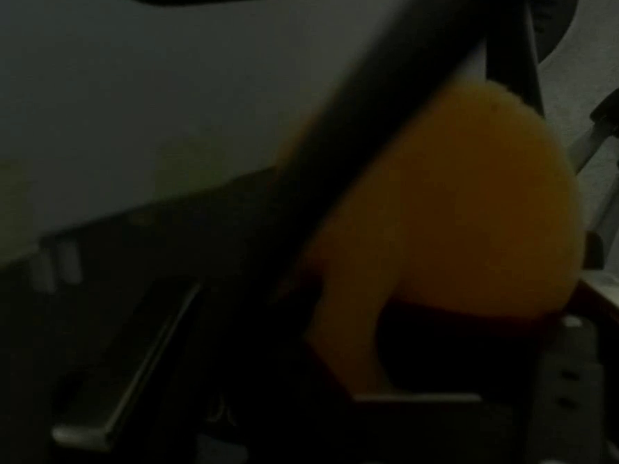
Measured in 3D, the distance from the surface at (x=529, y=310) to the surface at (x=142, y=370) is 9 cm.
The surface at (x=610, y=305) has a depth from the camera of 12 cm.
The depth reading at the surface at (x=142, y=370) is 10 cm.
